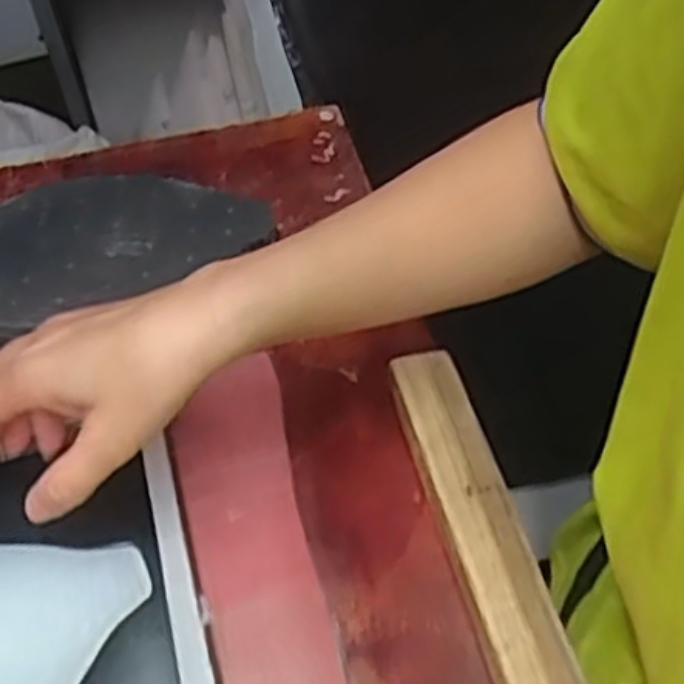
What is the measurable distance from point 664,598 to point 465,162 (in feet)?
0.69

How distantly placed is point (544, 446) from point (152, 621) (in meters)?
0.41

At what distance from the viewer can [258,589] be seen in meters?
0.46

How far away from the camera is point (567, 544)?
62.6cm

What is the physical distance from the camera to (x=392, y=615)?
0.46 metres

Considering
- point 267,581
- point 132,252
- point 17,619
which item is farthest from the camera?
point 132,252

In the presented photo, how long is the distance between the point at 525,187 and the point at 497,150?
0.03 metres

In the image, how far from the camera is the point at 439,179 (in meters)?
0.43

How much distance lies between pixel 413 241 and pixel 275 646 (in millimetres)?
193

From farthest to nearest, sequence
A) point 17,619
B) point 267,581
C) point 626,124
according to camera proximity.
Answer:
point 267,581
point 17,619
point 626,124

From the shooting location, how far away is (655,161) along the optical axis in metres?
0.34

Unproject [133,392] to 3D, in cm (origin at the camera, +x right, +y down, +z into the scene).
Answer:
(-8.5, 2.0, 38.1)

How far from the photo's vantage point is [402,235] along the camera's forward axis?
411mm

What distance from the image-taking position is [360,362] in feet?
1.75

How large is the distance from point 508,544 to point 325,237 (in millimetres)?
166

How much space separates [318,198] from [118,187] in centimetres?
13.2

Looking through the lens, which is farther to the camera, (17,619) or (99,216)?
(99,216)

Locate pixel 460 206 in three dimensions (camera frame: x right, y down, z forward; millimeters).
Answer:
(53, -62, 422)

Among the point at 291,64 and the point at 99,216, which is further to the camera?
the point at 291,64

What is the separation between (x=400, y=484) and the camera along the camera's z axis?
0.50 meters

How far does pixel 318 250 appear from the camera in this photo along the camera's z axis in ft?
1.31

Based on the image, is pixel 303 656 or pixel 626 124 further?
pixel 303 656

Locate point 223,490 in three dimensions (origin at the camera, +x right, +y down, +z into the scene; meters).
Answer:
(-0.061, 0.074, 0.484)
